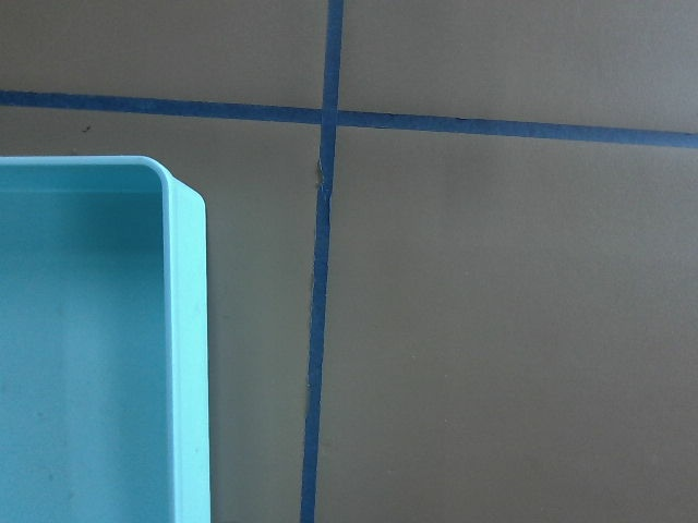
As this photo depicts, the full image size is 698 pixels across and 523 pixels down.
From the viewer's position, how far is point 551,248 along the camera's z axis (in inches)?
13.91

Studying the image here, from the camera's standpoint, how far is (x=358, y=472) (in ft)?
1.180

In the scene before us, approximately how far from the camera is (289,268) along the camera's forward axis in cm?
34.8

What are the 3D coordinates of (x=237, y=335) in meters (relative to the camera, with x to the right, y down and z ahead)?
(-0.079, 0.052, 0.350)

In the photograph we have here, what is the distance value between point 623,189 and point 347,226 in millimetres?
195

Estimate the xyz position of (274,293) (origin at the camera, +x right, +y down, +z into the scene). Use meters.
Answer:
(-0.053, 0.023, 0.349)

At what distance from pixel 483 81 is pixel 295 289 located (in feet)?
0.632

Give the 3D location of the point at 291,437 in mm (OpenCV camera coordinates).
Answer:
(-41, 126, 356)

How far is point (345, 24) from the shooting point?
0.339 meters

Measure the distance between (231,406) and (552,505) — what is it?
242 mm

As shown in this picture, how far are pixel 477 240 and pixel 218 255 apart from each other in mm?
179

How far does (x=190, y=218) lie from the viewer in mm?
294

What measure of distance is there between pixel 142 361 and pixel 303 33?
0.816 feet

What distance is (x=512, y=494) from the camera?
364 mm

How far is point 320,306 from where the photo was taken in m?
0.351

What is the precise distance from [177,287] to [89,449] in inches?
6.69

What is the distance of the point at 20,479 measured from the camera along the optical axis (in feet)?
1.143

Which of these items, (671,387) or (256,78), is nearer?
(256,78)

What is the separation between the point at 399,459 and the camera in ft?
1.182
